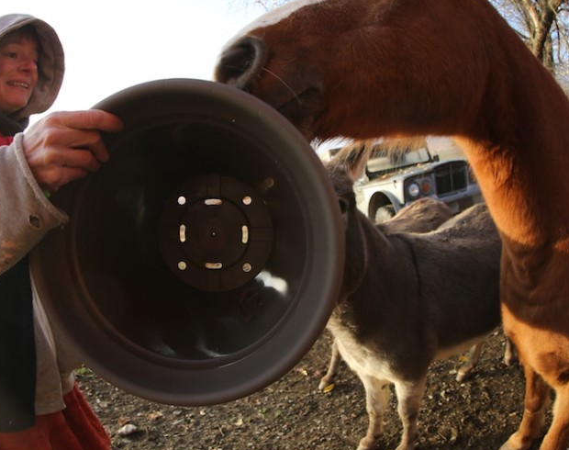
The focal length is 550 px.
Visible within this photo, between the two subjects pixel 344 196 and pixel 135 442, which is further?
pixel 135 442

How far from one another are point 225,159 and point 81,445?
1.62 meters

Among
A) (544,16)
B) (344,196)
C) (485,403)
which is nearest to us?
(344,196)

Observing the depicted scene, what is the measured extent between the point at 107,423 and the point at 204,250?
3.73m

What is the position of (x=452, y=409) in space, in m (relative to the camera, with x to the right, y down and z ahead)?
(1.34, 1.47, 4.57)

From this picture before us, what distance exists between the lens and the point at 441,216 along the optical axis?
615cm

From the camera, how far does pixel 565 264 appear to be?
246 cm

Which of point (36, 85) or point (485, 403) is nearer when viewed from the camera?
point (36, 85)

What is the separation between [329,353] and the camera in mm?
6124

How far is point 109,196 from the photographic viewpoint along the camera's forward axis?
1736 mm

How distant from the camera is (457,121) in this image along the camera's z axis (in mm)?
2173

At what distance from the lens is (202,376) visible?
1.58 meters

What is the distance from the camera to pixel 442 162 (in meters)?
9.88

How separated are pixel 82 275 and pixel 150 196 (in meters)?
0.39

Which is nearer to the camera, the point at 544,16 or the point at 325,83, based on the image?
the point at 325,83

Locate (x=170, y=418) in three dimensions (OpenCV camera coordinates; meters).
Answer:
(-1.04, 1.74, 4.94)

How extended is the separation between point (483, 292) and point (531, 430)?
96cm

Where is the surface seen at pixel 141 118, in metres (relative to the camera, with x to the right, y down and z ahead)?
(-0.40, -0.30, 1.50)

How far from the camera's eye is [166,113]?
1523 millimetres

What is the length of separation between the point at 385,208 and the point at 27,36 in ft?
27.8

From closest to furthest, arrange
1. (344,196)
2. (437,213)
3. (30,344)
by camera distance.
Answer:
(30,344) → (344,196) → (437,213)

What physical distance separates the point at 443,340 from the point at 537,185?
6.17 feet

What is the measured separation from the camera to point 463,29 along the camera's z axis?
6.83ft
